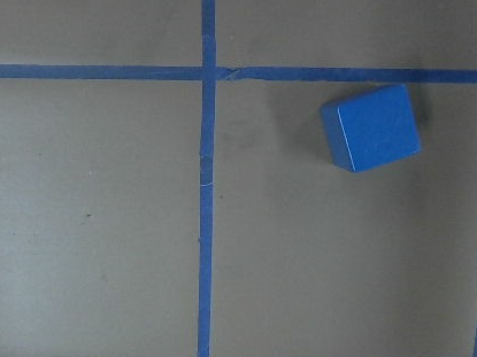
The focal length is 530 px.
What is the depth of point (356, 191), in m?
0.427
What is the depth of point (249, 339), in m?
0.454
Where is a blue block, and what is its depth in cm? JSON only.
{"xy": [371, 126], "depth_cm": 36.5}
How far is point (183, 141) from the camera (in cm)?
41.5
